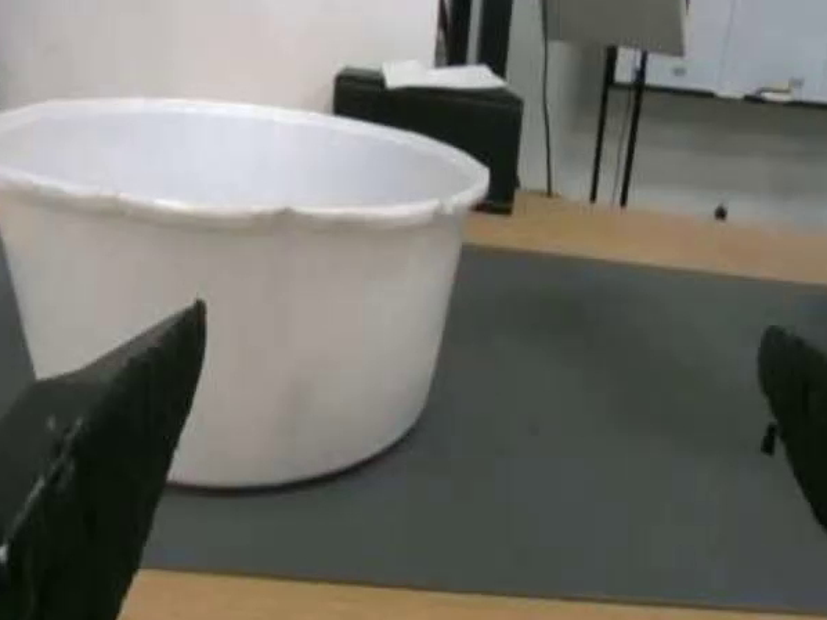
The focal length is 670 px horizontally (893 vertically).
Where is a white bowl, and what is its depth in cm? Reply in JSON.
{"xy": [311, 227], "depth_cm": 23.1}
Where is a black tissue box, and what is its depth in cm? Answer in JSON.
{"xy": [477, 123], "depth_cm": 70.4}
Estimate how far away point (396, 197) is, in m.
0.395
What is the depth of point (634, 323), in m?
0.494
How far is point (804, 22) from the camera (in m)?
2.756
